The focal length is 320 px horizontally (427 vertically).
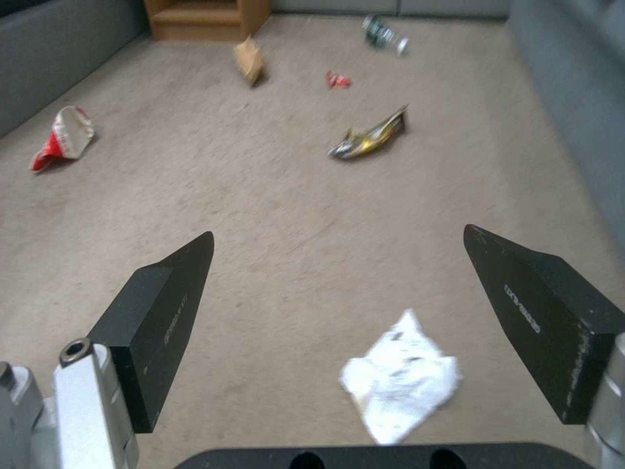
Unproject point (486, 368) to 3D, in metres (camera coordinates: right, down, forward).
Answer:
(0.224, 0.131, 0.411)

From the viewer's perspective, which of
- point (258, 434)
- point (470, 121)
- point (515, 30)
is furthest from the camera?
point (515, 30)

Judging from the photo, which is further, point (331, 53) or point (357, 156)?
point (331, 53)

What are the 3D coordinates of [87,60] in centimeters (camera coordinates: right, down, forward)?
(-76.6, -44.1, 106.2)

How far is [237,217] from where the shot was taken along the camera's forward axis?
60.3cm

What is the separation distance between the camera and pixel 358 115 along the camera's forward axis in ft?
2.681

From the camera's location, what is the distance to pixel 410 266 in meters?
0.518

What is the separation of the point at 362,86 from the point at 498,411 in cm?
73.0

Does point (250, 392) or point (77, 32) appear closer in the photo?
point (250, 392)

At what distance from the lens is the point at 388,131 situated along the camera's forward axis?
0.733m

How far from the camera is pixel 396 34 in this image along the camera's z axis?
1.156 m

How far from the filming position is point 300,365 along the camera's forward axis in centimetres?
41.9

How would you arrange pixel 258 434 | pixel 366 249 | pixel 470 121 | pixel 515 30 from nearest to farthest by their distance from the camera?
pixel 258 434, pixel 366 249, pixel 470 121, pixel 515 30

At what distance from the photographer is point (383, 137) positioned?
0.724m

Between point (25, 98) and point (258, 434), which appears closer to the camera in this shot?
point (258, 434)

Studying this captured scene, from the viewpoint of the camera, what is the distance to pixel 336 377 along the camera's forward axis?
0.409 metres

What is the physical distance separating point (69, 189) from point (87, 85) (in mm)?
485

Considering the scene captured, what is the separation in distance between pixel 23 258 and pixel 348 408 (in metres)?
0.598

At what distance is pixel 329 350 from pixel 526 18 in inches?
41.23

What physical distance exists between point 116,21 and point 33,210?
0.795 m

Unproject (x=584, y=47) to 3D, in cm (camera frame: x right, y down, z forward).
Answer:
(55.8, -28.9, 65.1)

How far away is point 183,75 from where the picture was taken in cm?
101.6

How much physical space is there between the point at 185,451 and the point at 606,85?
0.810 m
